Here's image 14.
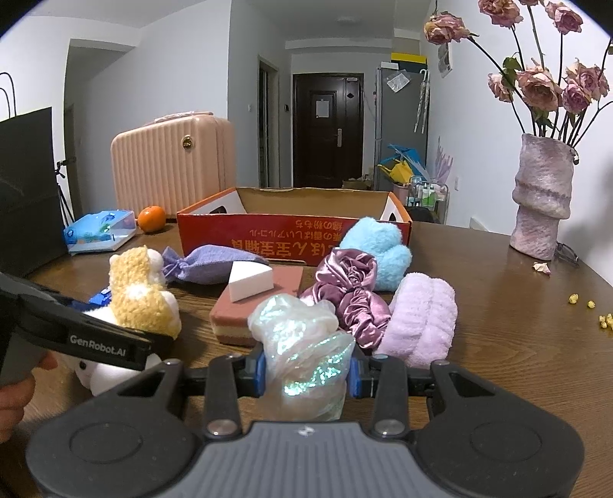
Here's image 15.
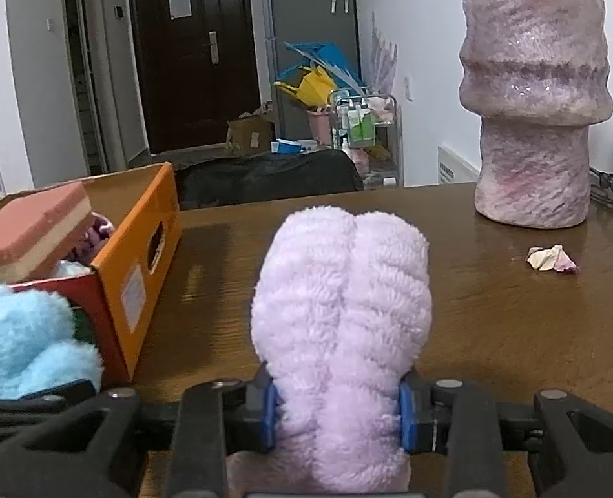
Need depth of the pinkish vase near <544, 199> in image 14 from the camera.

14.9 in

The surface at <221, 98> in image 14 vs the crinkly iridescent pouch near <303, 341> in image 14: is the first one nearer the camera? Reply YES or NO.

NO

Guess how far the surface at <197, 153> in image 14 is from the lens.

20.3 in

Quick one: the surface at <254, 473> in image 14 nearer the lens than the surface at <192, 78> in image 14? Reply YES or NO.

YES

